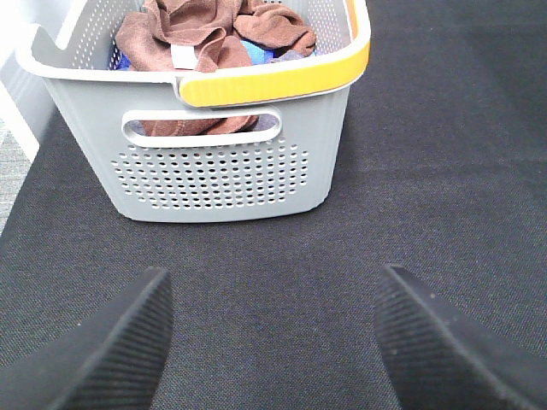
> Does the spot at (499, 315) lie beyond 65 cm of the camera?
No
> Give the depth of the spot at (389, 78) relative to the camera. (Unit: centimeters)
58.2 cm
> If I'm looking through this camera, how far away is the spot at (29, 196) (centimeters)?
46.0 cm
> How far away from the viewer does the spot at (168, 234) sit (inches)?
16.7 in
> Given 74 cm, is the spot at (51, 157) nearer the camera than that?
Yes
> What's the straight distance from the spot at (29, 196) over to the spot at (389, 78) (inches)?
18.4 in
